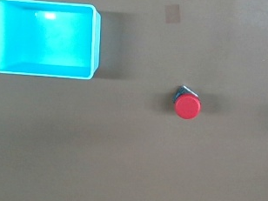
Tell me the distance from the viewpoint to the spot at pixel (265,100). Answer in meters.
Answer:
0.556
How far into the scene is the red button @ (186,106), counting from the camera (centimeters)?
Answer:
49.8
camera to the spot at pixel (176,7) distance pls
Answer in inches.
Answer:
21.4
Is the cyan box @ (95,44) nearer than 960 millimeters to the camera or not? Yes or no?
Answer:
yes
